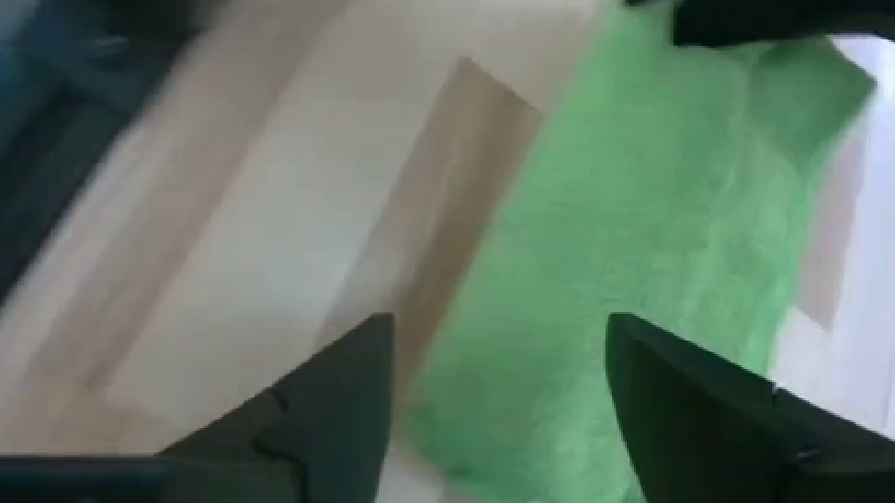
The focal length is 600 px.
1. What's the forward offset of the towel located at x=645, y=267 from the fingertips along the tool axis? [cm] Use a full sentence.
Along where the gripper points, the separation between its tips and the towel located at x=645, y=267 is 7cm.
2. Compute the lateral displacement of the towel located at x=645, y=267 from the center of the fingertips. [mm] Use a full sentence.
To be in line with the towel located at x=645, y=267, the fingertips should slide 49mm right.
